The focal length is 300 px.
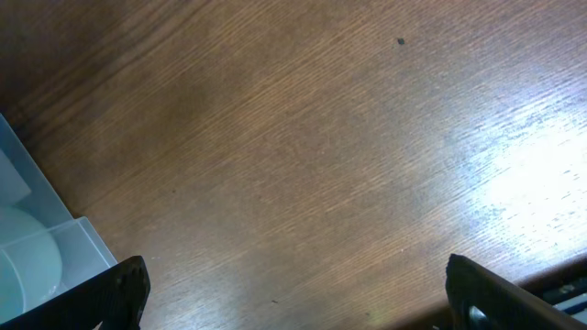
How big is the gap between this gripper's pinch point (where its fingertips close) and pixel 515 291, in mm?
59

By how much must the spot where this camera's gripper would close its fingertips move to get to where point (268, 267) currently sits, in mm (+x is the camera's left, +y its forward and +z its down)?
(19, 164, 55)

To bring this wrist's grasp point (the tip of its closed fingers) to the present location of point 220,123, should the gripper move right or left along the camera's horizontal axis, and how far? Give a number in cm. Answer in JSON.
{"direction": "left", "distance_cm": 5.5}

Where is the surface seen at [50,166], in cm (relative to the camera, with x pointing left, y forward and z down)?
(21.3, 26.2, 0.2)

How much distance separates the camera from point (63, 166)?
0.854ft

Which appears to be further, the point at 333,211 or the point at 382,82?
the point at 333,211

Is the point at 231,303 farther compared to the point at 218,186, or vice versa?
the point at 231,303

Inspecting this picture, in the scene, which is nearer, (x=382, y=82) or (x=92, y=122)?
(x=382, y=82)

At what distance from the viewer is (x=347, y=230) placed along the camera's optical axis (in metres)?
0.24

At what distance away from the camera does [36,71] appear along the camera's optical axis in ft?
0.80

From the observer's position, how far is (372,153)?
226mm

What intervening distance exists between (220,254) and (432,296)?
183mm

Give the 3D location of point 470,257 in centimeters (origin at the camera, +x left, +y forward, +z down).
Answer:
(-14.3, 23.5, 7.4)

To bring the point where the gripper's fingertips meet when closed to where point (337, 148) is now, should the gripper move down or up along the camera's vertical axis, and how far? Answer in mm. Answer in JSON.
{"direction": "up", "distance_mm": 47}

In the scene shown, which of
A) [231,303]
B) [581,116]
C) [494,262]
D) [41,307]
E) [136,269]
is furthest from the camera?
[231,303]

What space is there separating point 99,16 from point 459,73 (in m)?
0.27

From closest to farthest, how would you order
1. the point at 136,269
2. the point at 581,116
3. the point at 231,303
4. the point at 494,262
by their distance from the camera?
the point at 136,269, the point at 581,116, the point at 494,262, the point at 231,303

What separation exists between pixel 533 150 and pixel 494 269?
9.7 cm

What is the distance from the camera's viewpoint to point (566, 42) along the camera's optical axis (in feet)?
0.64

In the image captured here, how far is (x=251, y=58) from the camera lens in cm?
22.1

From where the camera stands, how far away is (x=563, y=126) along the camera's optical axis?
8.11 inches

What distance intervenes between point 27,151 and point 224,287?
0.695 ft

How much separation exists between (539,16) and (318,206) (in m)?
0.20

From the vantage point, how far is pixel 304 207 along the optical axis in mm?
242

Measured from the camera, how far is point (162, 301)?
0.919ft

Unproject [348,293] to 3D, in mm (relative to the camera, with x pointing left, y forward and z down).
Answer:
(-49, 255, 112)

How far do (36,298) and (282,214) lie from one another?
0.663 ft
